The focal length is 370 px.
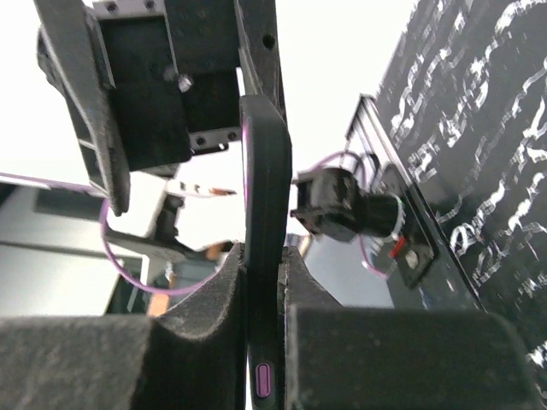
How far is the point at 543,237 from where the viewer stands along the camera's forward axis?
279 millimetres

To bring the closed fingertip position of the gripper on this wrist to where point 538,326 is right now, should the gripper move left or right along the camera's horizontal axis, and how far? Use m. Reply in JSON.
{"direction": "right", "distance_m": 0.204}

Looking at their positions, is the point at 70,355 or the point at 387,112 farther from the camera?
the point at 387,112

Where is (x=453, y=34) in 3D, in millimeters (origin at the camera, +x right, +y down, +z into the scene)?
(223, -211, 449)

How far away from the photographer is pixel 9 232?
3142mm

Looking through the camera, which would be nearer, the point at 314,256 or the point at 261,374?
the point at 261,374

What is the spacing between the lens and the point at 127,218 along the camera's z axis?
19.55 inches

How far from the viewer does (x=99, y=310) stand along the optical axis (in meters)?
2.83

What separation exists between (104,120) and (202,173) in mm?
631

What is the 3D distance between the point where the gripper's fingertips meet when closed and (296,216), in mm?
317

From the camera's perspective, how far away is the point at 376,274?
553 mm

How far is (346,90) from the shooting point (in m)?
0.71

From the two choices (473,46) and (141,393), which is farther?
(473,46)

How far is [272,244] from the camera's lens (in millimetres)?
115

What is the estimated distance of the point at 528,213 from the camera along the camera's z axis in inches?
11.67

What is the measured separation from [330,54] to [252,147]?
62.3cm

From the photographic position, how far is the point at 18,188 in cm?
348.7

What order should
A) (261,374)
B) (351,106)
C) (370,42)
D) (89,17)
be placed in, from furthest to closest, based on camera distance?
1. (351,106)
2. (370,42)
3. (89,17)
4. (261,374)

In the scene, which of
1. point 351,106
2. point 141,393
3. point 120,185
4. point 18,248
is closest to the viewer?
point 141,393

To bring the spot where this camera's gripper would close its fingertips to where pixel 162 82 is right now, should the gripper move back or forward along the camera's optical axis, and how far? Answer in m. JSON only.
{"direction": "forward", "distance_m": 0.065}

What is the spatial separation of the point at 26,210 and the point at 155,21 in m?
3.77

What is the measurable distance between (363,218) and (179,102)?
0.31 m

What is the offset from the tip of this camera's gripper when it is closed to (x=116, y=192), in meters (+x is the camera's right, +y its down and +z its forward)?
(-0.063, -0.024, 0.007)

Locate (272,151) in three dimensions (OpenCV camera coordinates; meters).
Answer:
(0.000, -0.015, 0.107)

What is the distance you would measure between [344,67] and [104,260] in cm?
300.1

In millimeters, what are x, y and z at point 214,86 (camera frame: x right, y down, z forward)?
(-36, -72, 228)

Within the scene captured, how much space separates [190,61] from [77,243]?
3.42 metres
